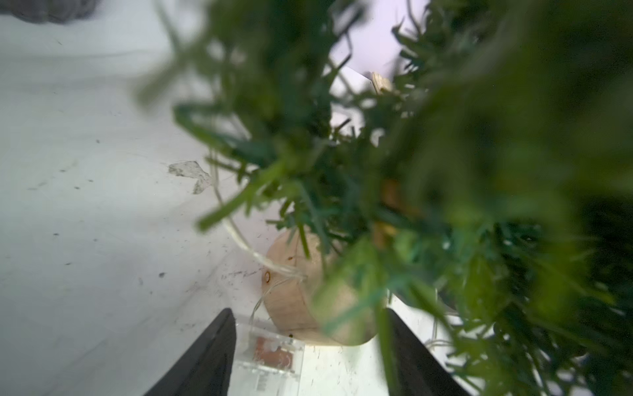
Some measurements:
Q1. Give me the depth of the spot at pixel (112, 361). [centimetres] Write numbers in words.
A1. Eleven centimetres

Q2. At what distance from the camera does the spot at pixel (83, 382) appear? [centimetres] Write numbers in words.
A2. Eleven centimetres

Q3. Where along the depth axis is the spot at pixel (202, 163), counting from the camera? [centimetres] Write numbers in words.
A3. Nineteen centimetres

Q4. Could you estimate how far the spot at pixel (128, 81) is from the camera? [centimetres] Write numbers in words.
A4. Eighteen centimetres

